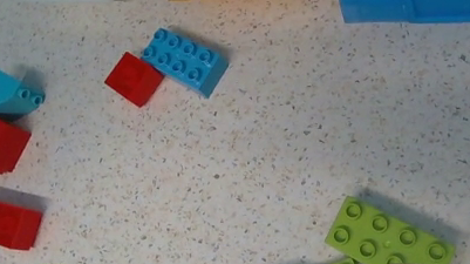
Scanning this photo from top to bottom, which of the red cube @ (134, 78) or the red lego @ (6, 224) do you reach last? the red lego
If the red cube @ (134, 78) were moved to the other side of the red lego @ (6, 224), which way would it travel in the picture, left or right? left
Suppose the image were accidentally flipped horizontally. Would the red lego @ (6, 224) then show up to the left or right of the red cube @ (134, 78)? right
